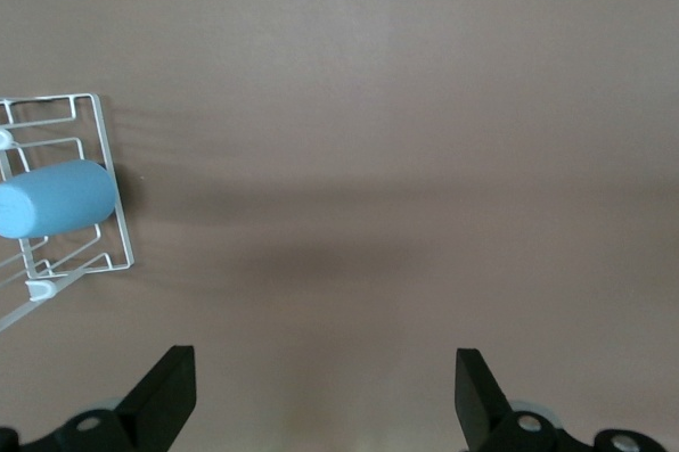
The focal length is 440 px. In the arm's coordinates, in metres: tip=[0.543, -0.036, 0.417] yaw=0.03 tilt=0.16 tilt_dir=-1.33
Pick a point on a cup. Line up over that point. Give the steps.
Cup: pixel (50, 200)
Where the gripper would land: (336, 159)
Error right in the image ≈ -0.275 m
Error up in the image ≈ -0.007 m
Image right, in the arm's axes = (cos(yaw), sin(yaw)) = (cos(0.03), sin(0.03)) = (1.000, 0.030)
Image up, in the arm's axes = (-sin(yaw), cos(yaw)) = (-0.030, 1.000)
Move = error right * image right + error up * image up = -0.275 * (1.000, 0.030) + (-0.007) * (-0.030, 1.000) = (-0.275, -0.015) m
Target = tip + move = (0.543, -0.036) + (-0.275, -0.015) = (0.268, -0.051) m
Distance to move = sqrt((-0.275)^2 + (-0.015)^2) = 0.275 m
Lined up before the move (within 0.02 m)? 0.275 >= 0.02, so no
